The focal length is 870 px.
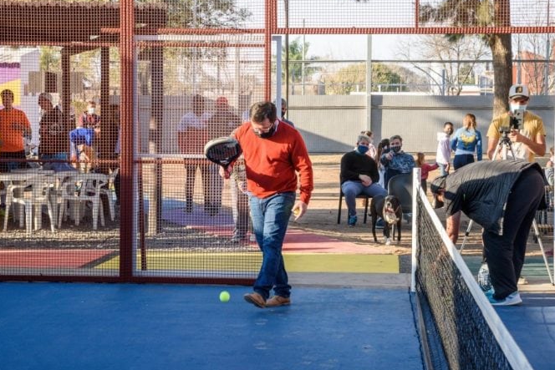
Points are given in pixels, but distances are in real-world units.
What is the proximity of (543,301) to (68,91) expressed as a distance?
240 inches

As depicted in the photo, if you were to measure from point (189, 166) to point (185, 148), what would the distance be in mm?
236

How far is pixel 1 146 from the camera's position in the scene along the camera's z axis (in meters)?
10.3

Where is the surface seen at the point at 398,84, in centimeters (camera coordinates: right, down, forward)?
(458, -380, 3296)

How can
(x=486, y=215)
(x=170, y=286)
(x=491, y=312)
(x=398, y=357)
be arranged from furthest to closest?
(x=170, y=286)
(x=486, y=215)
(x=398, y=357)
(x=491, y=312)

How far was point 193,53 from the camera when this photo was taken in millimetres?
9041

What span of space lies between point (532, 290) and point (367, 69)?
26984mm

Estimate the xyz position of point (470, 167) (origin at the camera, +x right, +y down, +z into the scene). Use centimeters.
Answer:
(180, -16, 813)

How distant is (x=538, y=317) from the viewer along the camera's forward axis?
319 inches

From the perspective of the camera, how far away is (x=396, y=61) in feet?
99.2

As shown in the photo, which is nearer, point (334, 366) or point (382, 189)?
point (334, 366)

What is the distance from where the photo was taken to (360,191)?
1425 centimetres

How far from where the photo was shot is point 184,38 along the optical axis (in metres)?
9.07

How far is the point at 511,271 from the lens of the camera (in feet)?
27.4

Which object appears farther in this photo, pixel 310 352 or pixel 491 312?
pixel 310 352

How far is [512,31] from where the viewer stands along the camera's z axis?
888 centimetres

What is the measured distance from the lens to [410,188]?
13855 millimetres

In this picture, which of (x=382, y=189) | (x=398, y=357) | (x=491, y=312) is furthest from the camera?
(x=382, y=189)

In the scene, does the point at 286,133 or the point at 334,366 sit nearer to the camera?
the point at 334,366

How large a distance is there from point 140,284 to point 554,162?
4.61m

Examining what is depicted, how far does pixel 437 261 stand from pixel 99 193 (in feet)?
19.1

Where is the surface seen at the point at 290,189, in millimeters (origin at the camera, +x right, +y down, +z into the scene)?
(123, 40, 8255)

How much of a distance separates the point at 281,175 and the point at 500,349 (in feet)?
15.6
